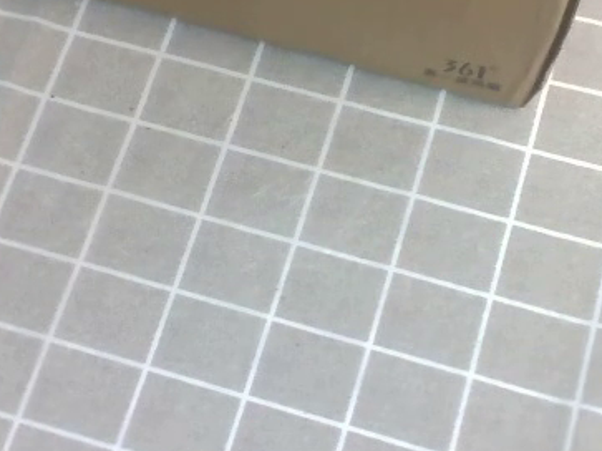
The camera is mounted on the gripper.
Q: Could you estimate how far the point at 15,12 is from the camera (m)? A rough figure will do.
A: 0.53 metres
Q: Give the depth of the point at 148,367 relative to the camera. Answer in m. A rough figure will do.
A: 0.46 metres
Q: Quick one: depth of the point at 317,287 (m)? A rough figure will do.
A: 0.47 metres
